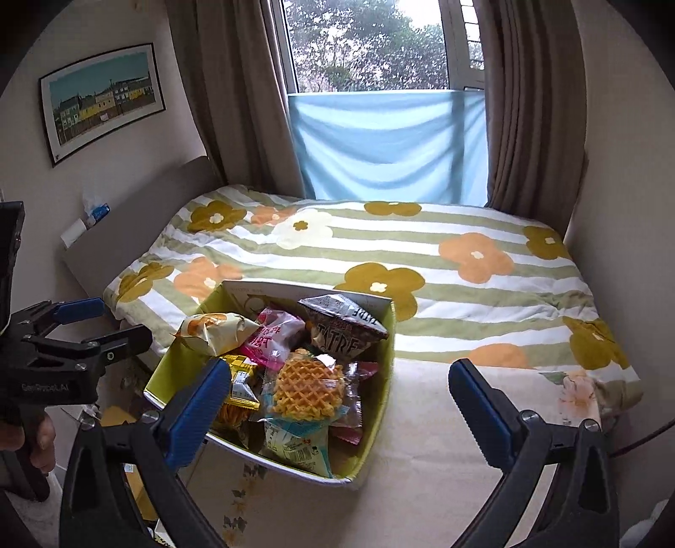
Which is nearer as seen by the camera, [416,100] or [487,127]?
[487,127]

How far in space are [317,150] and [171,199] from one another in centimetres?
88.0

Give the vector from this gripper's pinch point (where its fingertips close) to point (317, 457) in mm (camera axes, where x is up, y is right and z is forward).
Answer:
(-166, -26, 134)

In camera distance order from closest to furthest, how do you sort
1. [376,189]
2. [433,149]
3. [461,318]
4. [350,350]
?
[350,350] < [461,318] < [433,149] < [376,189]

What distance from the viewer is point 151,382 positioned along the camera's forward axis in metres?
0.28

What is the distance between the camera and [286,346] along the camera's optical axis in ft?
1.21

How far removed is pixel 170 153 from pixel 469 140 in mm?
1662

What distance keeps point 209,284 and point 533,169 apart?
1.55m

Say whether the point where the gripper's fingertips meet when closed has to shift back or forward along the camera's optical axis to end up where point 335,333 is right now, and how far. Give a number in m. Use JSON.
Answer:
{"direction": "forward", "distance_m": 0.200}

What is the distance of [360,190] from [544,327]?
1.24m

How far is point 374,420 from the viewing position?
0.787 feet

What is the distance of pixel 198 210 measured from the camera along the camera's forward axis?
1185mm

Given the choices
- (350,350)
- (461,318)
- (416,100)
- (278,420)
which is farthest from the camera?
(416,100)

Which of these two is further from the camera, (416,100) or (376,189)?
(376,189)

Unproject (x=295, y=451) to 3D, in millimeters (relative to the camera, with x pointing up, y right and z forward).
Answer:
(-188, -49, 254)

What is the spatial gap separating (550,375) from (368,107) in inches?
55.09

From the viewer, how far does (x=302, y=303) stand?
33.2cm

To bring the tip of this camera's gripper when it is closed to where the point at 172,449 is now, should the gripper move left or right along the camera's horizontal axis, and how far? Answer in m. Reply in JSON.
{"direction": "left", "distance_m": 0.055}

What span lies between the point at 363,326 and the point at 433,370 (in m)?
0.17

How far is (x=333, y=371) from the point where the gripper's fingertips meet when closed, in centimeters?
18.0

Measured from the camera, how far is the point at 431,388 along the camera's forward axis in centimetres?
37.1

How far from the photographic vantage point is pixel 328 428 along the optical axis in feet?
0.94

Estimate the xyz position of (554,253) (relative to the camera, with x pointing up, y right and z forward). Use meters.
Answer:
(0.145, 0.890, 0.776)

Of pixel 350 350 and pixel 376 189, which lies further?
pixel 376 189

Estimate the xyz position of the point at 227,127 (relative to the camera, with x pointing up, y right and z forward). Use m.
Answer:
(0.940, -0.643, 1.193)

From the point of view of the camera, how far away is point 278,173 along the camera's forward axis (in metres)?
1.43

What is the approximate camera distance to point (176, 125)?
3.543 feet
